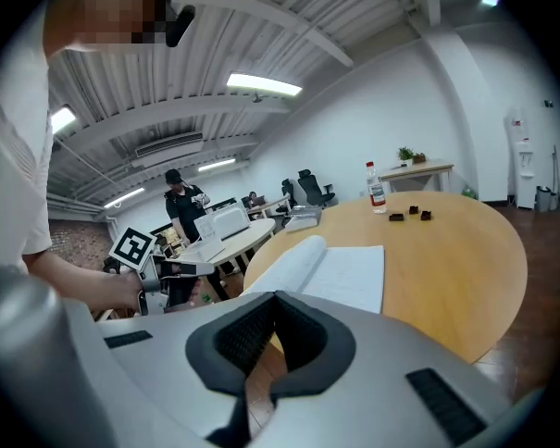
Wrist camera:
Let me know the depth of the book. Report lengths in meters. 0.33
